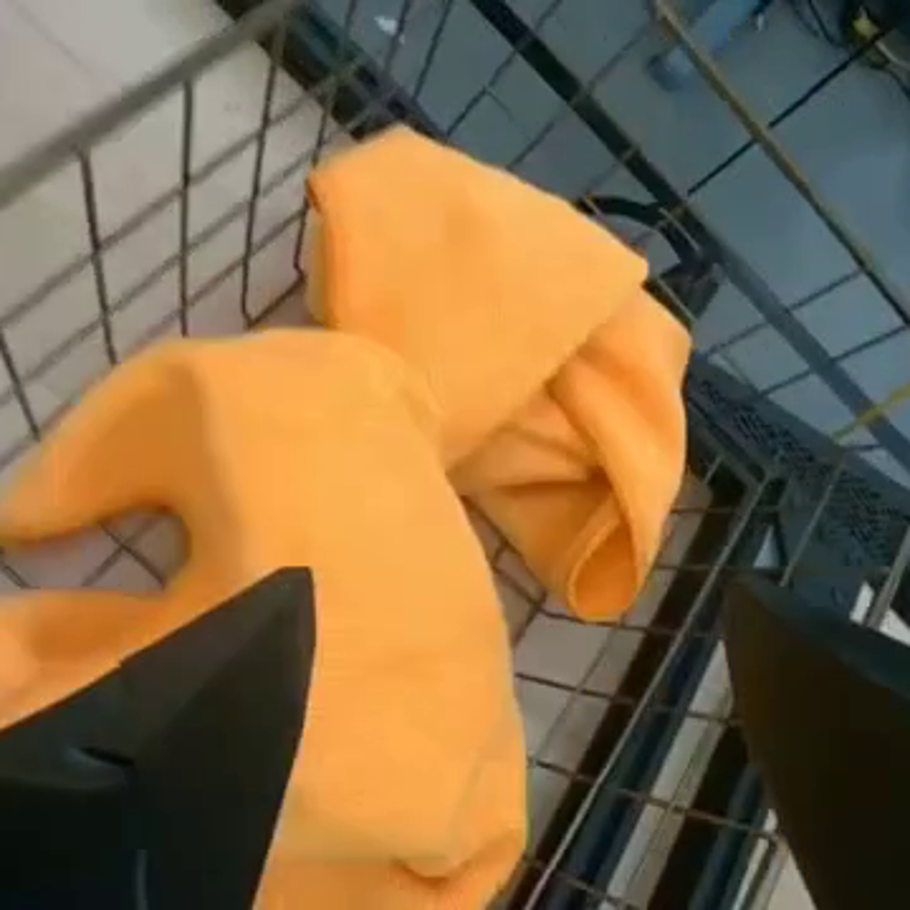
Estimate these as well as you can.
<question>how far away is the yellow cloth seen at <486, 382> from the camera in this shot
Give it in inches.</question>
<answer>About 9.7 in.</answer>
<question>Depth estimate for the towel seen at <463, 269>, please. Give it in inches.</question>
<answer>About 9.6 in from the camera.</answer>
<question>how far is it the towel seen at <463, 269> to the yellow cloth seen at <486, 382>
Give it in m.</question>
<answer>Roughly 0.034 m.</answer>
